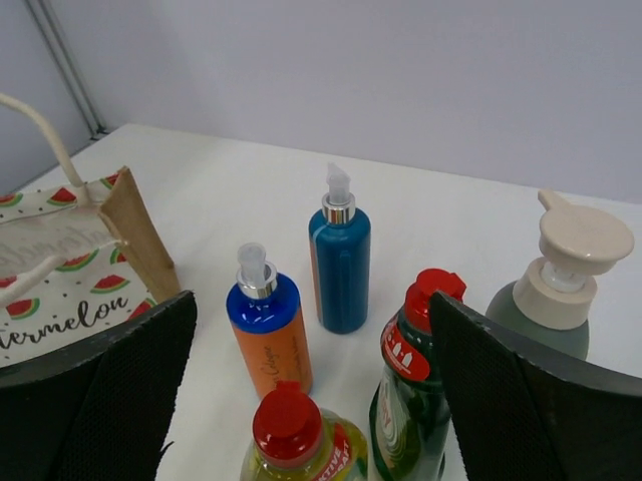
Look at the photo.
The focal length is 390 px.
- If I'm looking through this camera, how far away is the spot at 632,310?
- 0.426 meters.
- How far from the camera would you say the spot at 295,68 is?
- 0.618 meters.
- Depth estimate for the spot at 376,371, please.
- 0.391 meters.
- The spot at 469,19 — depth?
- 0.484 meters.
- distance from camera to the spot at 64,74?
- 0.793 meters.
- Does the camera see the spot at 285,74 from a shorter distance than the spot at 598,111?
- No.
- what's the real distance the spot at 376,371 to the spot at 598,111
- 0.434 meters.
